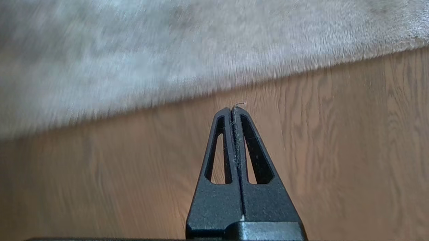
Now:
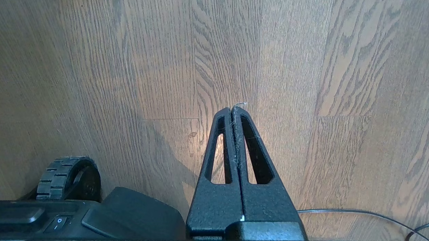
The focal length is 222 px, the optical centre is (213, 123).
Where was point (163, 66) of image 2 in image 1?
[140, 186]
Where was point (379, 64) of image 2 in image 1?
[332, 140]
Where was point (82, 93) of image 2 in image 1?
[57, 230]
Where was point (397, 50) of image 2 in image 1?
[341, 126]
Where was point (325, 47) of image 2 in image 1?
[282, 137]
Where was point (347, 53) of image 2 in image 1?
[303, 137]
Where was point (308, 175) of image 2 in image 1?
out of view
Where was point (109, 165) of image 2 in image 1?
out of view
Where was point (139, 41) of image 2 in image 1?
[112, 168]
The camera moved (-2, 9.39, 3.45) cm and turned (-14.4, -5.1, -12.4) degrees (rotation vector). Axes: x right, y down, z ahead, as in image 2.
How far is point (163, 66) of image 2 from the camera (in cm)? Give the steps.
Same point in image 1: (140, 186)
Lens distortion: small
With the camera's turn undone = (140, 186) rotated by (14.4, 5.1, 12.4) degrees = (158, 114)
Shift in y = 114 - 66 = 48 px
Pixels from centre = 114 - 123 = -9 px
Depth = (focal length * move down - pixels from centre * move ahead) / shift = (222 * 9.39 - (-9) * 3.45) / 48 = (2084.58 - (-31.05)) / 48 = 2115.63 / 48 = 44.1 cm
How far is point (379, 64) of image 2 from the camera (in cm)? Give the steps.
Same point in image 1: (332, 140)
Lens distortion: small
With the camera's turn undone = (332, 140) rotated by (14.4, 5.1, 12.4) degrees = (358, 113)
Shift in y = 113 - 64 = 49 px
Pixels from centre = 113 - 123 = -10 px
Depth = (focal length * move down - pixels from centre * move ahead) / shift = (222 * 9.39 - (-10) * 3.45) / 49 = (2084.58 - (-34.5)) / 49 = 2119.08 / 49 = 43.2 cm
